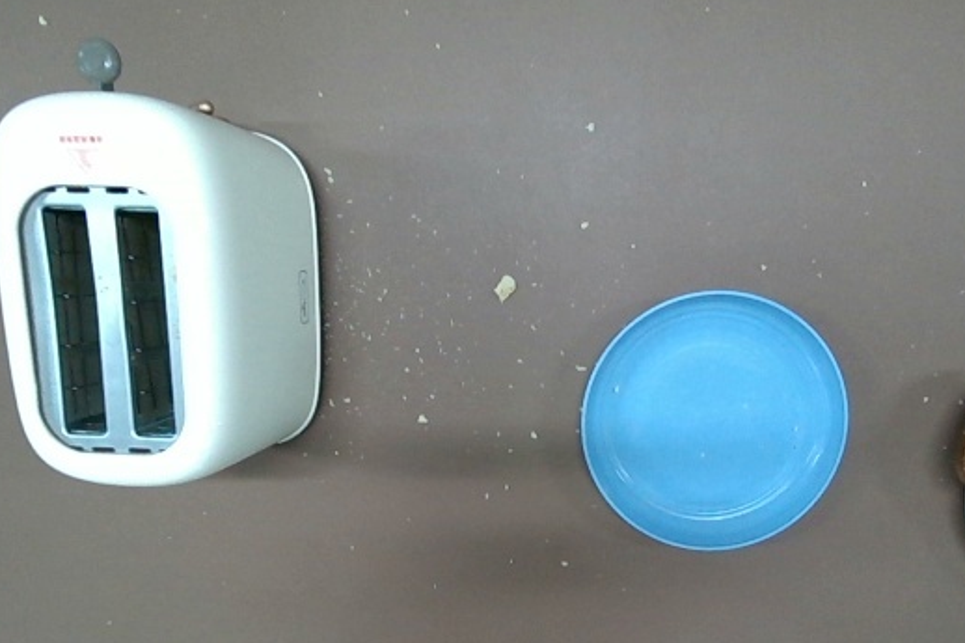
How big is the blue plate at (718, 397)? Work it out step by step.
Real size ≈ 20.0 cm
Opposite edges: (582, 420), (846, 420)
Apparent size = 846 - 582 = 264 px
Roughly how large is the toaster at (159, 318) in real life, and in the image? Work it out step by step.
Real size ≈ 21.4 cm
Opposite edges: (146, 98), (170, 483)
Apparent size = √((170 - 146)² + (483 - 98)²) = 386 px
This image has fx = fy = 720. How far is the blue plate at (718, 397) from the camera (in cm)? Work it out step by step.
Depth = focal length × real size / apparent size = 720 × 20.0 / 264 = 54.5 cm
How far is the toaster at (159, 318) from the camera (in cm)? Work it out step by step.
Depth = focal length × real size / apparent size = 720 × 21.4 / 386 = 39.9 cm
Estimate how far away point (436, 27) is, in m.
0.52
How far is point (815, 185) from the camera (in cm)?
52.9
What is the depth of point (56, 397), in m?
0.42
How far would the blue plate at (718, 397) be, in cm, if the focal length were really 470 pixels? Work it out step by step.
Depth = focal length × real size / apparent size = 470 × 20.0 / 264 = 35.6 cm
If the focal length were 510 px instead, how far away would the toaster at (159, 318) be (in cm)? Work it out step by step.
Depth = focal length × real size / apparent size = 510 × 21.4 / 386 = 28.3 cm
